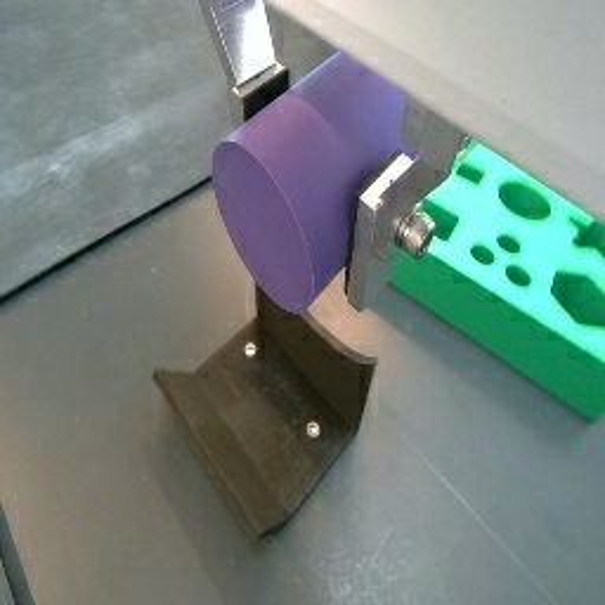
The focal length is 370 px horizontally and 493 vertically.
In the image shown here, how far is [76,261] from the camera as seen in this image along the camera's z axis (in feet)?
1.233

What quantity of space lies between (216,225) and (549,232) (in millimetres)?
337

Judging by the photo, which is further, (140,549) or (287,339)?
(287,339)

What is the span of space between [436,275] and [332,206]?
9.67 inches

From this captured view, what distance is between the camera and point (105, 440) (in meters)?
0.281

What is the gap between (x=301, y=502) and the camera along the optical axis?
25.9 cm

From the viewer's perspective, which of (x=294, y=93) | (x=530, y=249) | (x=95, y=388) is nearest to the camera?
(x=294, y=93)

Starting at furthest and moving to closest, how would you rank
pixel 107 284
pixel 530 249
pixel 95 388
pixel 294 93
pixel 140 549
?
pixel 107 284, pixel 530 249, pixel 95 388, pixel 140 549, pixel 294 93

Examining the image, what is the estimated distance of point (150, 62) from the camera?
1.374 ft

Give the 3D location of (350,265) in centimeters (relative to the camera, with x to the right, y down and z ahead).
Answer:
(2.0, -1.0, 13.2)

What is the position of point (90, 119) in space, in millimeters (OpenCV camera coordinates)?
(-215, -145, 384)

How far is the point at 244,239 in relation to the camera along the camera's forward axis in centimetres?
14.6

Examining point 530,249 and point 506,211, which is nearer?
point 530,249

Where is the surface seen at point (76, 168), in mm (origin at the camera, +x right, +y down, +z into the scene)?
(-225, -103, 375)

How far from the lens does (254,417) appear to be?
0.289m

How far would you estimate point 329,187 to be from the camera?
0.394ft

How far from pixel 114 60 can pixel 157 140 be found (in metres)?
0.076

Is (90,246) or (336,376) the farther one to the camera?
(90,246)

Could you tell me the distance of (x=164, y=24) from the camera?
0.430 meters

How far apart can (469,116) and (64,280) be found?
1.287 ft

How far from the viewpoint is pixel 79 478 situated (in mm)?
266

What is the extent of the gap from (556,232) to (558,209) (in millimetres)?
32
